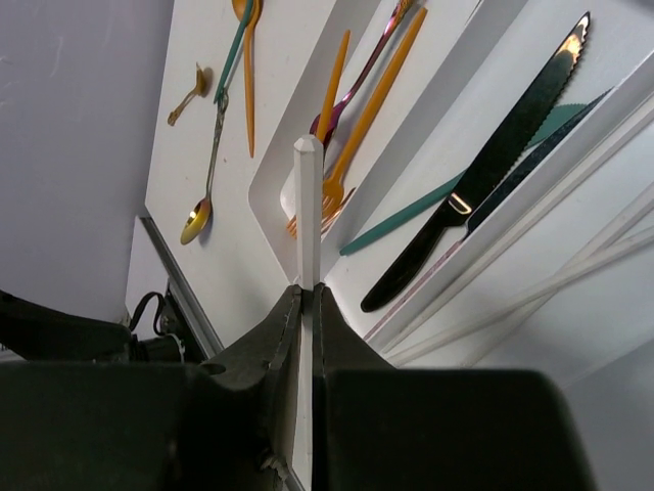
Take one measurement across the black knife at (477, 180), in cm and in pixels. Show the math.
Physical size ≈ 19.5 cm
Opposite edges: (379, 308), (583, 45)
Size in pixels = √((583 − 379)² + (308 − 45)²) = 333 px
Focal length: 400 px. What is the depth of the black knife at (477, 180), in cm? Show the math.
Distance = focal length × physical size ÷ size in pixels = 400 × 19.5 ÷ 333 = 23.4 cm
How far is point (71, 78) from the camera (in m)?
0.583
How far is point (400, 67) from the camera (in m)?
0.271
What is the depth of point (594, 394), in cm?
19.5
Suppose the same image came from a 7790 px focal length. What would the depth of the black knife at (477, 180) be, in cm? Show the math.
Distance = focal length × physical size ÷ size in pixels = 7790 × 19.5 ÷ 333 = 456.2 cm
